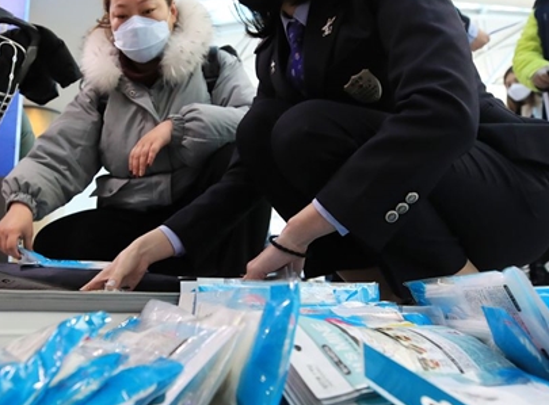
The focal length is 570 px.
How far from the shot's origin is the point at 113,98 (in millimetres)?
1320

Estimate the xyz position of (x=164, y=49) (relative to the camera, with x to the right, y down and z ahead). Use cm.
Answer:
(-25, -35, 130)

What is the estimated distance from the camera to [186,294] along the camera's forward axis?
0.63 m

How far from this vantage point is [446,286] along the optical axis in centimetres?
61

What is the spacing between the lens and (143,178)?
124 centimetres

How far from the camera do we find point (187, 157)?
119 centimetres

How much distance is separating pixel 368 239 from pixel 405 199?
2.6 inches

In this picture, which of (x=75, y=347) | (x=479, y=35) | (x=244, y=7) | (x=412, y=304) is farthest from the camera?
(x=479, y=35)

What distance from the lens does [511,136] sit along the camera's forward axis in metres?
0.91

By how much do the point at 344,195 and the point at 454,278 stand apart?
152 millimetres

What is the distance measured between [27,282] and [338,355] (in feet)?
1.71

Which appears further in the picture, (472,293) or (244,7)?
(244,7)

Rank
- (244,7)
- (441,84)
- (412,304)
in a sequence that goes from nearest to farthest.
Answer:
(441,84) → (412,304) → (244,7)

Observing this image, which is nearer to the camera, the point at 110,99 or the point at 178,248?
the point at 178,248

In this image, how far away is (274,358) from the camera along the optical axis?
347mm

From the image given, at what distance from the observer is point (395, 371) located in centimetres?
35

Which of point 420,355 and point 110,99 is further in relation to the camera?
point 110,99

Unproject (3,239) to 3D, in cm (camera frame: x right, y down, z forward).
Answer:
(-51, 7, 106)

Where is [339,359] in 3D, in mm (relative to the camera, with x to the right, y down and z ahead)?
(44, 109, 402)

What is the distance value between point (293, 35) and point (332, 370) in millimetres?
651

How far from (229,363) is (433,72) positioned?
46 cm

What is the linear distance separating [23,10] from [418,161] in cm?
222

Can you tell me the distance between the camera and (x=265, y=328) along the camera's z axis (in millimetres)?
367
